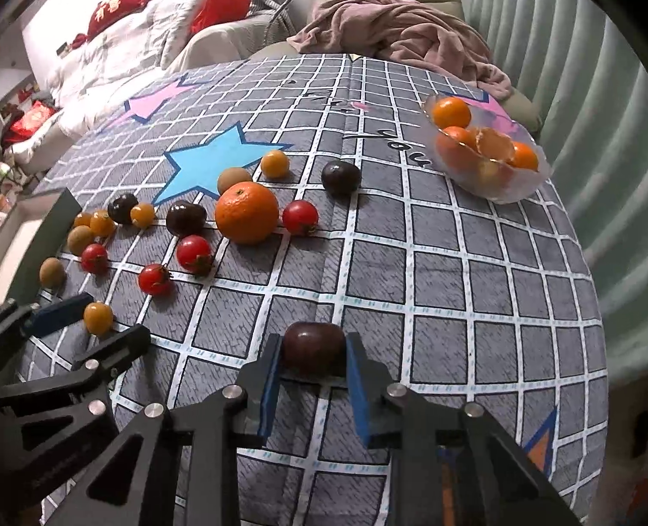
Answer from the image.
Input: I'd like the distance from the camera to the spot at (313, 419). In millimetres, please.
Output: 107 millimetres
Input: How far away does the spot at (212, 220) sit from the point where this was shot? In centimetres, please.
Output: 17.1 centimetres
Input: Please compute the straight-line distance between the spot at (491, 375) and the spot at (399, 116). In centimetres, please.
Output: 27.0 centimetres
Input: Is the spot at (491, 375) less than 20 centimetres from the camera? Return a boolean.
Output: true
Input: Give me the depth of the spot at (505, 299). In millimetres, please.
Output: 142 millimetres
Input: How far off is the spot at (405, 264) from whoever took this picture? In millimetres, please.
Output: 154 millimetres
